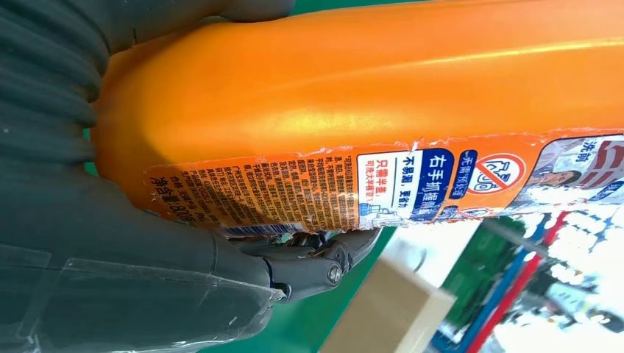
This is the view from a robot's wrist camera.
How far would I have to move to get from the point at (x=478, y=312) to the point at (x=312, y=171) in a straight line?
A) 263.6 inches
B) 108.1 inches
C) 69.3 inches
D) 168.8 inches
C)

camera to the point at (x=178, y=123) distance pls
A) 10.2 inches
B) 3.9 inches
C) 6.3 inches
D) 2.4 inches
B)

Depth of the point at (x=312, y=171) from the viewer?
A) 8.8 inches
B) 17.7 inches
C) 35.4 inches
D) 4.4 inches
D)

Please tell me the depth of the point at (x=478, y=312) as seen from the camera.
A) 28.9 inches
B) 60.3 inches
B)

